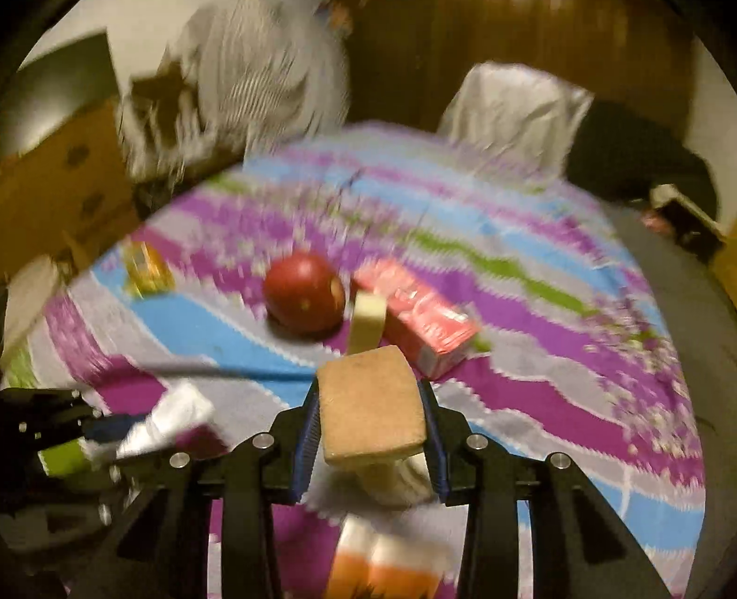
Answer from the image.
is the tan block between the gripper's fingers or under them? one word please between
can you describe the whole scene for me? a black gripper is holding a tan block over a colorful striped cloth with a floral pattern. a round red object, a pinkish-red box and a few other small items are spread out on the cloth. wooden furniture and some draped fabric are blurry in the background.
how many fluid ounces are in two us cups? there are 16 us fluid ounces in two us cups.
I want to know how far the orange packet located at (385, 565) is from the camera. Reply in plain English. The camera is 11.5cm from the orange packet located at (385, 565).
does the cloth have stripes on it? yes, it's striped
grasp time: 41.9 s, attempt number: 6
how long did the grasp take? the grasp took 41.9 seconds.
